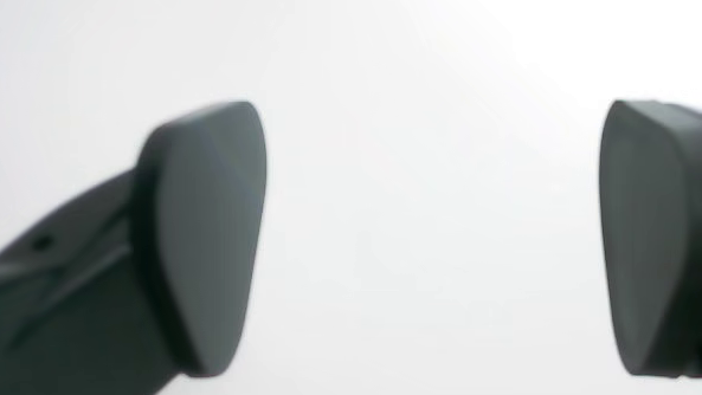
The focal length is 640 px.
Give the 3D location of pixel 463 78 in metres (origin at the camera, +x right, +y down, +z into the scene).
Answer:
(0.047, -0.049, 0.261)

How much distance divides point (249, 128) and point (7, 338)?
4.9cm

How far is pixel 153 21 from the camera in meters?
0.33

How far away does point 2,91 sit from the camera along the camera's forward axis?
0.33 meters

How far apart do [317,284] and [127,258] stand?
165 millimetres

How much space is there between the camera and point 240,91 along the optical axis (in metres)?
0.29

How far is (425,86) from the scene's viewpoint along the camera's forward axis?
0.869 ft

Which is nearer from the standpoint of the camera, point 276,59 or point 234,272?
point 234,272

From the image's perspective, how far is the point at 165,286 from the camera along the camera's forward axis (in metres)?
0.09

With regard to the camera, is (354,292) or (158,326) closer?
(158,326)

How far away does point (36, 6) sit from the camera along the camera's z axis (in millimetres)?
352

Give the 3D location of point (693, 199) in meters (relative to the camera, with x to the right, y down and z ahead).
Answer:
(0.040, 0.000, 0.070)

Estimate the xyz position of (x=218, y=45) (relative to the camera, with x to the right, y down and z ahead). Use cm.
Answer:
(-5.9, -7.0, 30.8)

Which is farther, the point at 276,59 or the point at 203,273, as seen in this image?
the point at 276,59

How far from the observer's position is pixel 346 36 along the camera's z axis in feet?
0.95

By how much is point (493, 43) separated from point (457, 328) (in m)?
0.12

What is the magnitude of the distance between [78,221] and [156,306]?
14 mm

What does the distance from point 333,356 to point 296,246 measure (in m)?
0.05

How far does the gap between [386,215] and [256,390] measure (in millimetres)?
78

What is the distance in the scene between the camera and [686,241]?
0.231 ft

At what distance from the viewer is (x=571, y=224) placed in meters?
0.22
